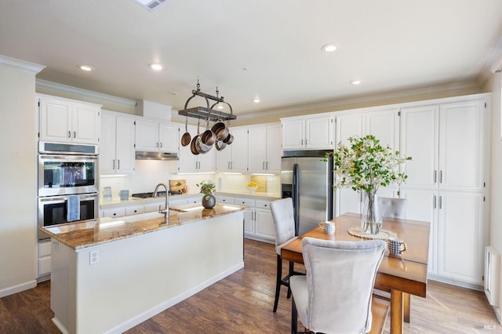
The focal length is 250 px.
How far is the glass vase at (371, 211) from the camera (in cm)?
226.6
